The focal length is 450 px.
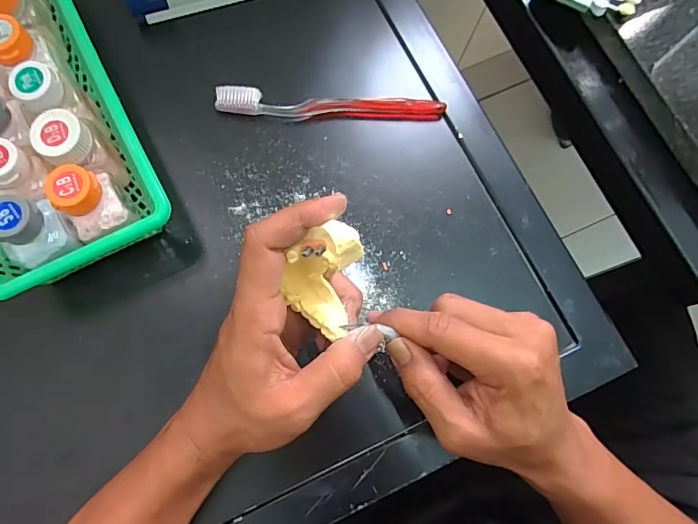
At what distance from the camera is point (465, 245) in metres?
0.377

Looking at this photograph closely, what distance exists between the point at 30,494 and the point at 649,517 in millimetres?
487

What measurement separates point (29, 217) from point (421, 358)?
26.1 cm

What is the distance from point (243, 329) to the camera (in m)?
0.240

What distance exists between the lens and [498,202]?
38.9 centimetres

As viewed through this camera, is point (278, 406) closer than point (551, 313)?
Yes

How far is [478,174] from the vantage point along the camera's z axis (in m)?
0.393

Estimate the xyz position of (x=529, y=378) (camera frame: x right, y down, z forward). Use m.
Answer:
(0.097, 0.063, 0.252)

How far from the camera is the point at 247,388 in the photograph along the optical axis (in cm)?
24.2

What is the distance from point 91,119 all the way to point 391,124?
237 mm

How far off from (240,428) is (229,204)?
7.44 inches

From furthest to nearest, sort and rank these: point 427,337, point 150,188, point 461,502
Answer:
point 461,502, point 150,188, point 427,337

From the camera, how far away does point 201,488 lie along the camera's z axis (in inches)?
10.47

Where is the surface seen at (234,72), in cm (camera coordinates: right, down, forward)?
(-10.2, -16.5, 40.0)

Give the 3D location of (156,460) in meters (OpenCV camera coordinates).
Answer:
(-0.116, 0.119, 0.256)

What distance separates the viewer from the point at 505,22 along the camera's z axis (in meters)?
0.395

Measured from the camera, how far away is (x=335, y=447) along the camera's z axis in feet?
1.075

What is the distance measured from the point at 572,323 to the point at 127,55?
0.453 metres

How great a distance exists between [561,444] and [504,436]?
0.164 feet

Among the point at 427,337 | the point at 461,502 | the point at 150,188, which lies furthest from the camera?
the point at 461,502

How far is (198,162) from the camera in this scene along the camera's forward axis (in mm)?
373

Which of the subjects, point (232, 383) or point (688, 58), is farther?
point (688, 58)
